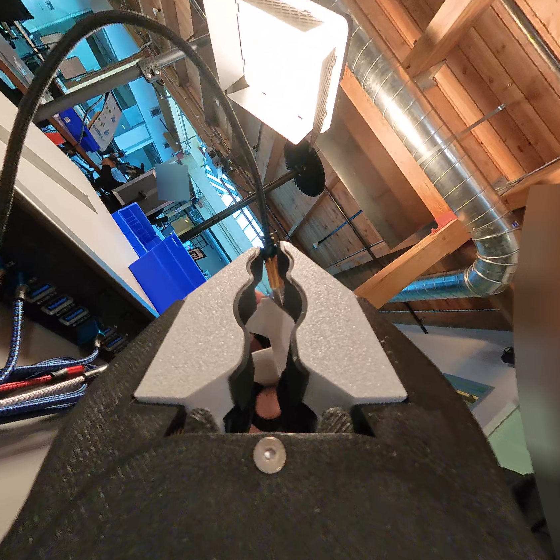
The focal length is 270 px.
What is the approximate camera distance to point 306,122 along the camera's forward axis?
2.009 feet

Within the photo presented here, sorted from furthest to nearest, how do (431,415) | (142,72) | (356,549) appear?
(142,72)
(431,415)
(356,549)

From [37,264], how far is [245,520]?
0.17 meters

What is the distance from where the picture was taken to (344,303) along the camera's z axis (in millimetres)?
93

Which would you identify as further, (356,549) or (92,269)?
(92,269)

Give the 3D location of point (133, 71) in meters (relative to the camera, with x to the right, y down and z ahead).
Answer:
(-0.306, -0.437, 0.539)

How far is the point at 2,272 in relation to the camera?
0.13 metres

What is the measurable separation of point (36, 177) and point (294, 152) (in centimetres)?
160.6

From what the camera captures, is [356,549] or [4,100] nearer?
[356,549]

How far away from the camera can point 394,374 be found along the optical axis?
0.07 meters

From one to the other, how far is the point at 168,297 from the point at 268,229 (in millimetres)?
388

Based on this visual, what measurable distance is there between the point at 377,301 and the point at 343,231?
3.04 meters

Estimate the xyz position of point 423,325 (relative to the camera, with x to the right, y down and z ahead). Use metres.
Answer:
(1.897, 0.602, 3.670)

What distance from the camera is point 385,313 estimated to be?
480.3cm

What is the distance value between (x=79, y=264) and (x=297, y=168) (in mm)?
1745

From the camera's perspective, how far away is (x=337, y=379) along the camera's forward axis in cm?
6.9

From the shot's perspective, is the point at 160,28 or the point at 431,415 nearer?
the point at 431,415

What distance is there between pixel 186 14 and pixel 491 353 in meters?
7.07

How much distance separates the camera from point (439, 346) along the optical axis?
323.4cm

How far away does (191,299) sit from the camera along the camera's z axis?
0.308 feet

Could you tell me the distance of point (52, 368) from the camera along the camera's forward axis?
0.435ft

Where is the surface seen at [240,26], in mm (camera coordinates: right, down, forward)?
(-85, -547, 562)

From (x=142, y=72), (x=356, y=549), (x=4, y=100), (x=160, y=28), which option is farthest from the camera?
(x=142, y=72)
